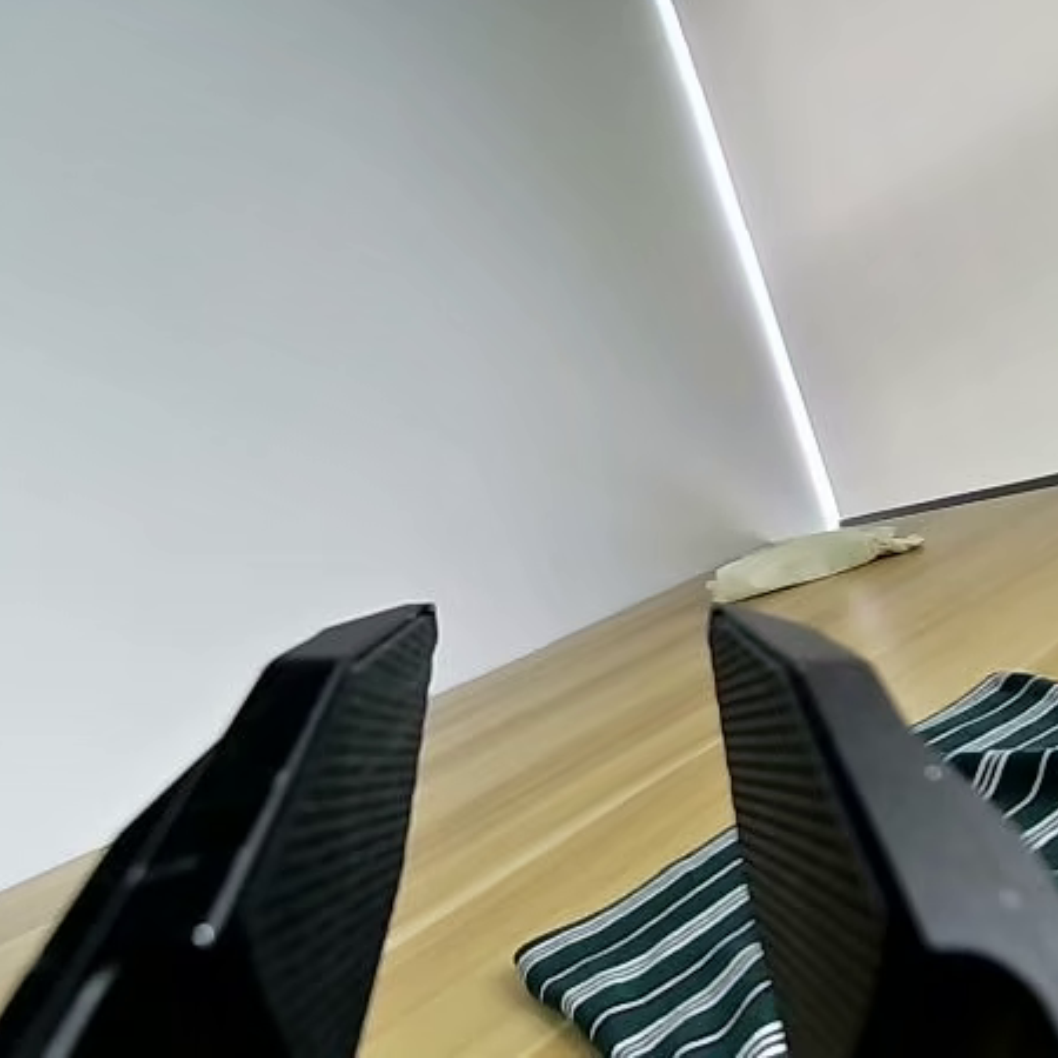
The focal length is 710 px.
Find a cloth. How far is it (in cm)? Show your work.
Location: (821, 553)
Edge pixels: (707, 585), (896, 534)
Span in the image = sqrt((896 - 707)^2 + (585 - 534)^2) = 196 px
Real span ≈ 20.5 cm
Depth = focal length * real span / span in the image = 710 * 20.5 / 196 = 74.3 cm
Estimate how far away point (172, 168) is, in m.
0.646
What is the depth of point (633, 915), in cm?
26.7
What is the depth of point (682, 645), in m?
0.660
